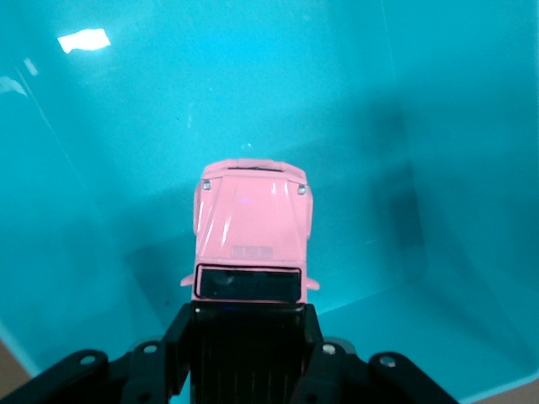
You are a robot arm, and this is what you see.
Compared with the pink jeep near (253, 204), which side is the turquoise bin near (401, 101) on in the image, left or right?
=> right
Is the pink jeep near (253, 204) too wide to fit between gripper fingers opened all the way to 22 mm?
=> yes
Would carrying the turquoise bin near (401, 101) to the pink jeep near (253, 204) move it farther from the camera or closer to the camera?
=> closer
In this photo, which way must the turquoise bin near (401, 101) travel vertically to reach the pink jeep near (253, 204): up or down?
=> down
